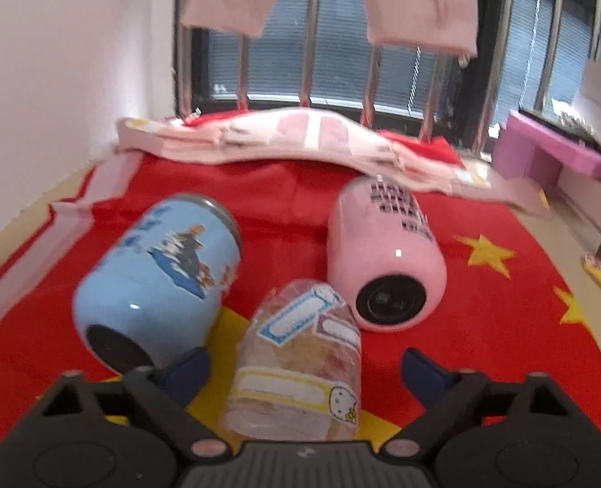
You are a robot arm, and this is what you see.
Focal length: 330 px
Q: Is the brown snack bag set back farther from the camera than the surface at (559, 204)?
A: I don't see the brown snack bag anywhere in the frame.
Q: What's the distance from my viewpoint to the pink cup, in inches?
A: about 7.5 inches
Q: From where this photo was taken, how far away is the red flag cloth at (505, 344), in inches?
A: about 8.5 inches
